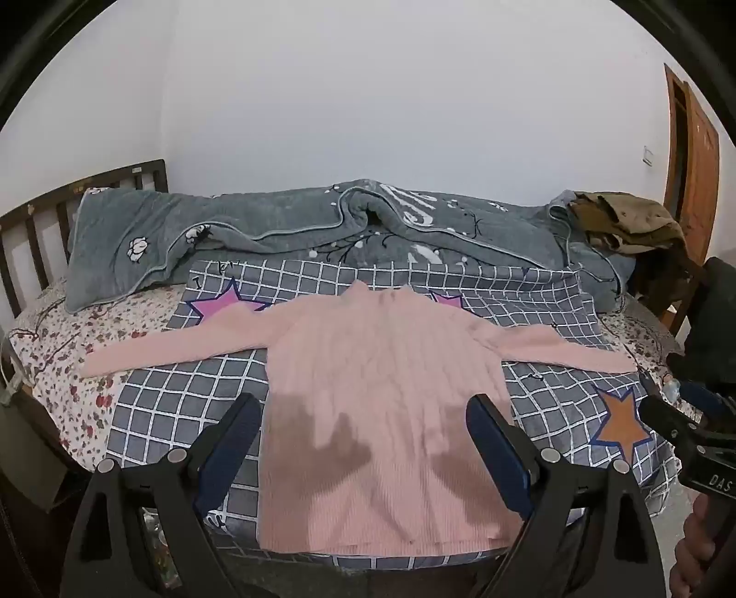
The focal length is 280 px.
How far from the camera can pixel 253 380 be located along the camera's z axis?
0.377 m

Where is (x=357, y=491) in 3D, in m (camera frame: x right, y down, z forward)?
(-0.007, 0.187, 0.268)

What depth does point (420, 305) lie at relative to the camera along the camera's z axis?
1.873 feet

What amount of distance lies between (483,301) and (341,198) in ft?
1.390

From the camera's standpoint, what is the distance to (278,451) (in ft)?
0.964

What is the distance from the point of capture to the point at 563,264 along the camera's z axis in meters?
0.668

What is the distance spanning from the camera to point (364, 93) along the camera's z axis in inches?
29.94

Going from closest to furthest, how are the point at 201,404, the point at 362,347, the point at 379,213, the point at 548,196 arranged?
the point at 201,404 < the point at 362,347 < the point at 379,213 < the point at 548,196

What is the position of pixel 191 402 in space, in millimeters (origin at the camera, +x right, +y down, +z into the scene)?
(-239, 114, 328)

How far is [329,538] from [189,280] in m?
0.566

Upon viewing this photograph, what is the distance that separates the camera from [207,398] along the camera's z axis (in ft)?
1.107

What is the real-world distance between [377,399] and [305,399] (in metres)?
0.094

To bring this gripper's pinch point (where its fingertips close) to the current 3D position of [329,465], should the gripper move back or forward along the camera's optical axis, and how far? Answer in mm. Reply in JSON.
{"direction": "forward", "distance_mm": 157}

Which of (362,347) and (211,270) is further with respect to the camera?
(211,270)

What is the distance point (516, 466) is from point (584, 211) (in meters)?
0.847

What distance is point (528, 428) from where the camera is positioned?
0.326 metres

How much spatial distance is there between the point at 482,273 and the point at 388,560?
24.33 inches

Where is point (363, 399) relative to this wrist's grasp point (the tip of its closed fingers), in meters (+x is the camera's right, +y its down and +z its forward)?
(0.000, 0.068, 0.228)

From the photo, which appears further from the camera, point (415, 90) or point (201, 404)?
point (415, 90)

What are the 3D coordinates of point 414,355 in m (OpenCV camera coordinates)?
(0.080, 0.057, 0.443)

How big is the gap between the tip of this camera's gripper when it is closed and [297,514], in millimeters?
224

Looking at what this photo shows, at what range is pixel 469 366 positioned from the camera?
1.409 feet

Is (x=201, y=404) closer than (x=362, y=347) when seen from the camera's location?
Yes

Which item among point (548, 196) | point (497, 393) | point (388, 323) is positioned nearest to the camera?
point (497, 393)

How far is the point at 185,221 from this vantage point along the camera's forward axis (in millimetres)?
601

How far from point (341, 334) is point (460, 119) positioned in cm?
90.4

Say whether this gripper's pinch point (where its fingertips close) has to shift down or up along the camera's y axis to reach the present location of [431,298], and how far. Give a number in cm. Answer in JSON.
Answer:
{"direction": "up", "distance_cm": 8.3}
